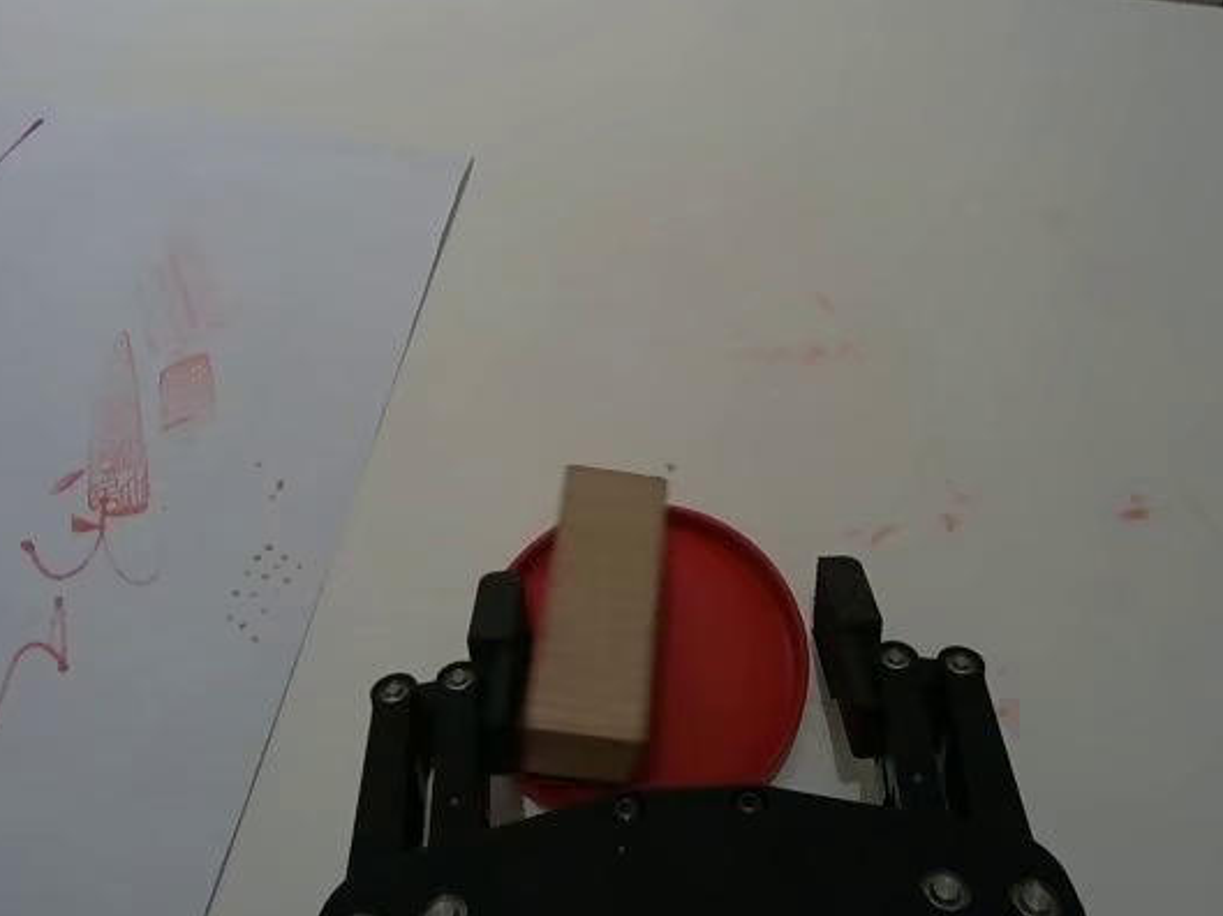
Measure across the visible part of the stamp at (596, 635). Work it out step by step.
Physical span ≈ 5.7 cm
Edge pixels: (579, 780), (617, 471)
Span in pixels = √((617 - 579)² + (780 - 471)²) = 311 px
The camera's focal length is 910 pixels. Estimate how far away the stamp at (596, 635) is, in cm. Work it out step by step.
Depth = focal length · physical span / span in pixels = 910 · 5.7 / 311 = 16.7 cm
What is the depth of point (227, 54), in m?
0.264
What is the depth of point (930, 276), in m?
0.238
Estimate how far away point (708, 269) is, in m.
0.236
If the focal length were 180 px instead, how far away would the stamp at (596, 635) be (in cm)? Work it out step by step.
Depth = focal length · physical span / span in pixels = 180 · 5.7 / 311 = 3.3 cm
